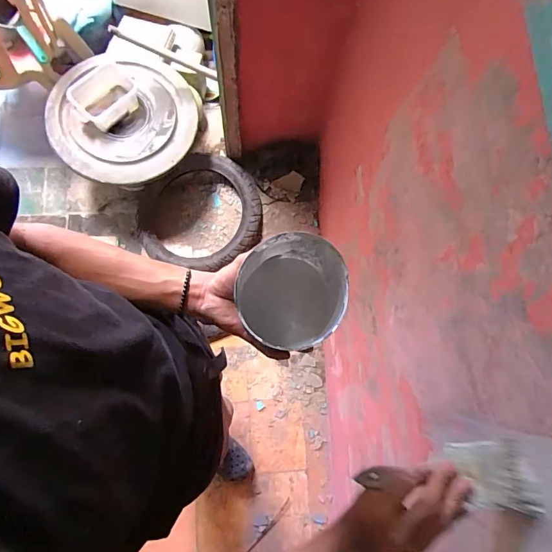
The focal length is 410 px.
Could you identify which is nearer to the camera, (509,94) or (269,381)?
(509,94)

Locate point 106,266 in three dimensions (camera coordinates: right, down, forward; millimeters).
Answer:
(-212, -13, 509)

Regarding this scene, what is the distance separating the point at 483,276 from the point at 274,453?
4.201 ft

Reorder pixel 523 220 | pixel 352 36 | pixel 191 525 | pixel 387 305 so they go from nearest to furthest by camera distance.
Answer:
pixel 523 220
pixel 387 305
pixel 352 36
pixel 191 525

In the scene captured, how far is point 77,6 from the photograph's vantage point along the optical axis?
1.62 m

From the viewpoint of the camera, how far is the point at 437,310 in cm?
63.7

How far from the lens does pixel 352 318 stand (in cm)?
117.8

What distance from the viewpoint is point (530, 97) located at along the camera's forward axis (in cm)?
41.8

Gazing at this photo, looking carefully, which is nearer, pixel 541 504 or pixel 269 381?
pixel 541 504

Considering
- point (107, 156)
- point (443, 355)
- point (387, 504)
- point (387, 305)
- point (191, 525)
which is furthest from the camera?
point (191, 525)

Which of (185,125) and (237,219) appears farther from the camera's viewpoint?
(237,219)

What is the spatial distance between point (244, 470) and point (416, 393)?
974mm

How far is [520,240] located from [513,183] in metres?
0.06

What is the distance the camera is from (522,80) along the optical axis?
0.42m

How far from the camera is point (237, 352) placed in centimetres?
161.7

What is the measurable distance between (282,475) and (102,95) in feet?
5.05

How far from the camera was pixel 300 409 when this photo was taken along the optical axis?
1.59 m

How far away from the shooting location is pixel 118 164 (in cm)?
135.6

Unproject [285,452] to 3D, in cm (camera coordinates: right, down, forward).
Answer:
(3.5, 66.6, 157.1)

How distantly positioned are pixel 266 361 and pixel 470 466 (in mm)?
1189

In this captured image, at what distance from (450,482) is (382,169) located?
642mm

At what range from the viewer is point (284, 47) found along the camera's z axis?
1221mm

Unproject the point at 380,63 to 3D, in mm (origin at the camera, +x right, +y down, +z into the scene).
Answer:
(303, -614, 1162)
